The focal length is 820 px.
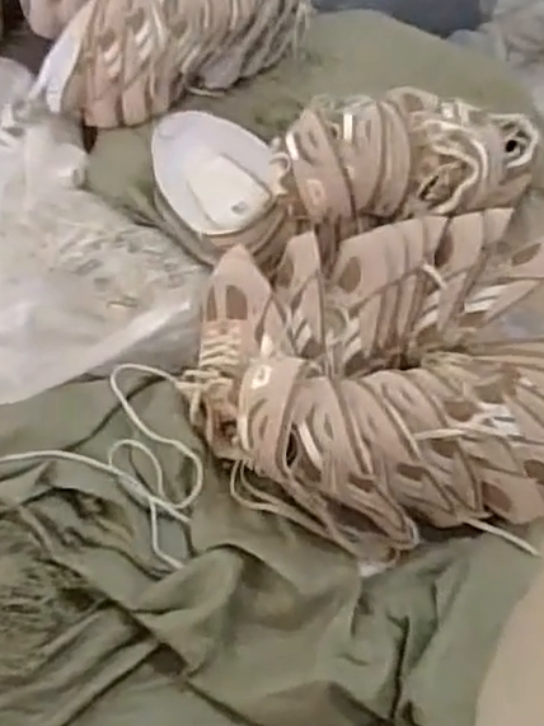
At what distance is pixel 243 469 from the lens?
3.217ft

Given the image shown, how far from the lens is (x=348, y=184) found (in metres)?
1.05

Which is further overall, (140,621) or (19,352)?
(19,352)

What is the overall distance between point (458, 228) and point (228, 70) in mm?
496

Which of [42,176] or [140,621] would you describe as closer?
[140,621]

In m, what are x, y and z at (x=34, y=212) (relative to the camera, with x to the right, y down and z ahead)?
(-0.360, -0.227, 1.232)

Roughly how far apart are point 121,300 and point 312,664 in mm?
548

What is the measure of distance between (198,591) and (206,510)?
4.98 inches

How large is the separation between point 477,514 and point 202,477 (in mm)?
325

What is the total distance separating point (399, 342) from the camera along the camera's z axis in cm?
104.4

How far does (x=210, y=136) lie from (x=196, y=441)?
0.45m

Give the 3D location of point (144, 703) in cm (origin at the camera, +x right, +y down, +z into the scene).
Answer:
(-13.3, 35.2, 84.8)

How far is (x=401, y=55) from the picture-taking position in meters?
1.33

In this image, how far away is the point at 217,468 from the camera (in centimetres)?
99.9

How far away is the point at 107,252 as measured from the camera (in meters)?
1.15

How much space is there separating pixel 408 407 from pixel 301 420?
119 mm

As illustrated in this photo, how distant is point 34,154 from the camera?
134.4cm

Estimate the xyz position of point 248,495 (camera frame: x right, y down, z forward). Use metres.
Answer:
(-0.028, 0.156, 0.970)

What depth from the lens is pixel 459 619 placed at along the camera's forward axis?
87.7 cm

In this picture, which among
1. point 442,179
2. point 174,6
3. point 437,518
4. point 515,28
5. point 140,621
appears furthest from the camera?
point 515,28

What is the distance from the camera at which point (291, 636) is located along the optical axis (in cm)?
86.6

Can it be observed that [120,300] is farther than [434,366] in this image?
Yes

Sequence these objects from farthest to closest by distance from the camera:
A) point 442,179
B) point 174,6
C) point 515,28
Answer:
point 515,28 → point 174,6 → point 442,179
